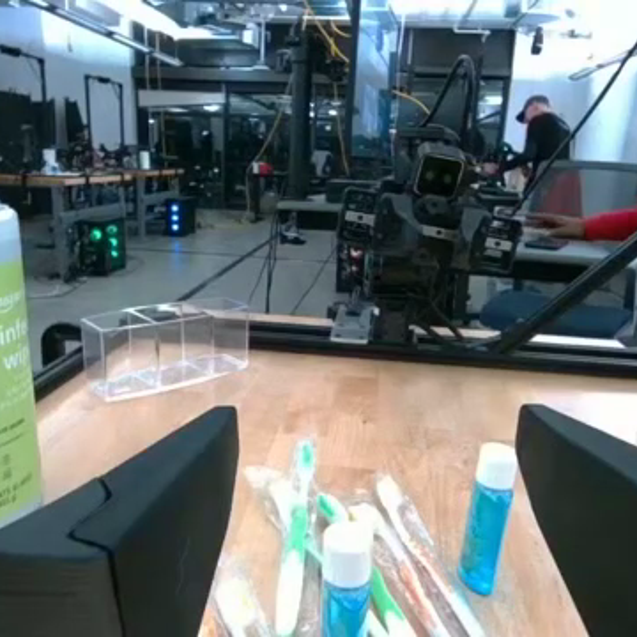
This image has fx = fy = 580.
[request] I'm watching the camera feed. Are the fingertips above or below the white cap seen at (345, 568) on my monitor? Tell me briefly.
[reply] In the picture, the fingertips are above the white cap seen at (345, 568).
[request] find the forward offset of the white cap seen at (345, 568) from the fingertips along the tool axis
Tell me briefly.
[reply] The white cap seen at (345, 568): 10.1 cm.
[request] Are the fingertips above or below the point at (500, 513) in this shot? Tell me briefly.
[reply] The fingertips appear above the point at (500, 513) in the shot.
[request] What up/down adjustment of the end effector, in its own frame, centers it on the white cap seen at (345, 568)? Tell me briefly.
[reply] 13.0 cm down.
